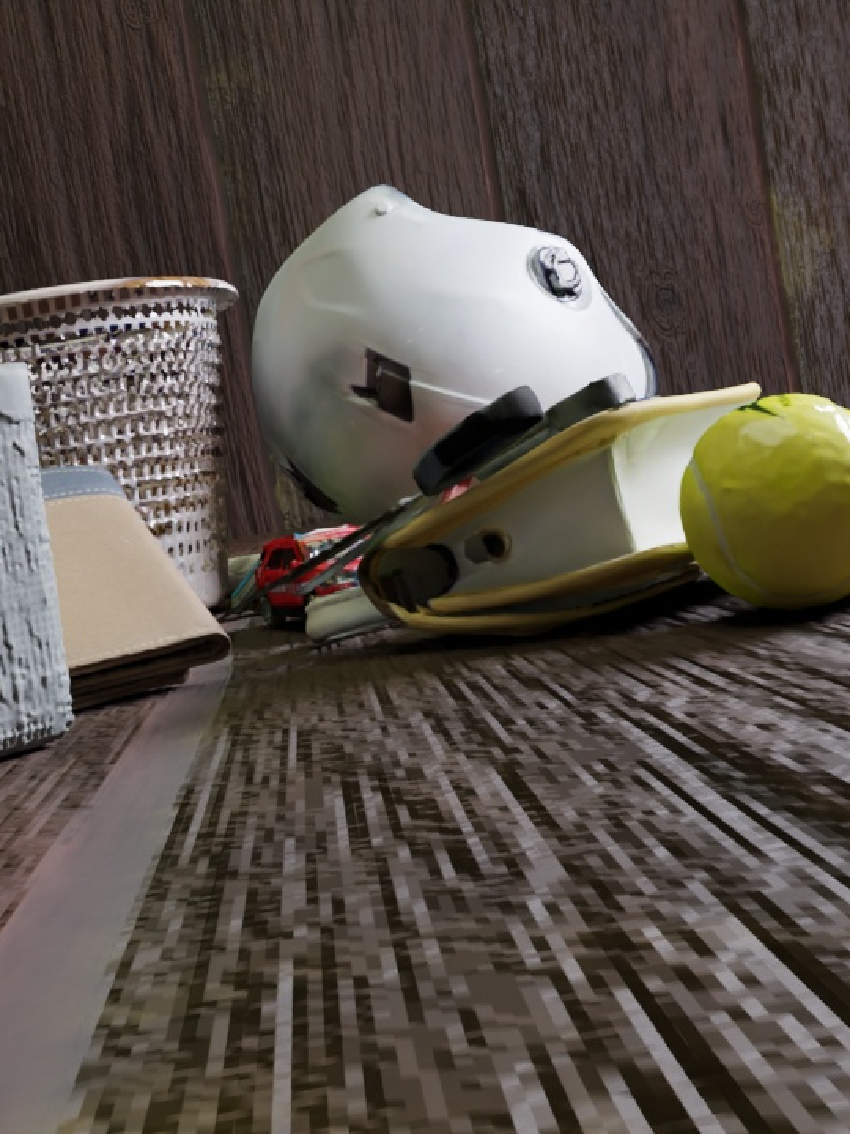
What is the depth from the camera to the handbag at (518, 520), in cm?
55.9
